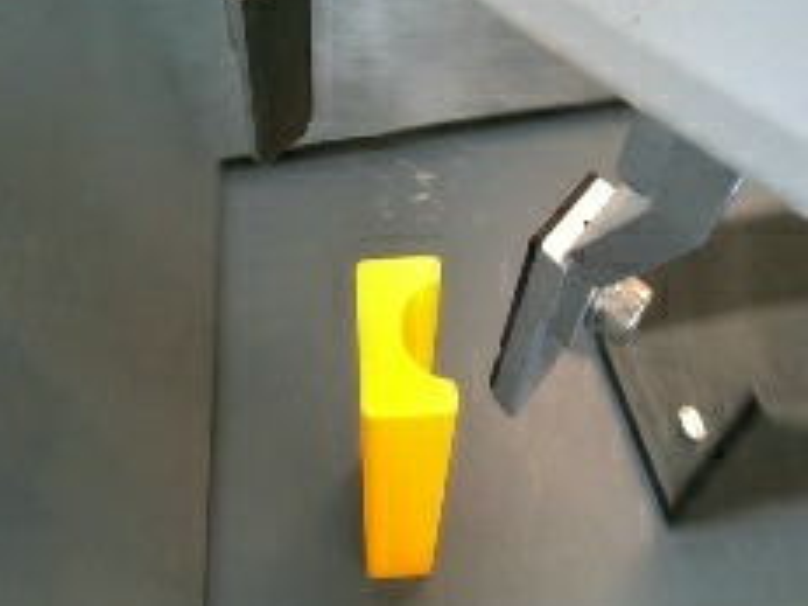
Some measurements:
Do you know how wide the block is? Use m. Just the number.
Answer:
0.028
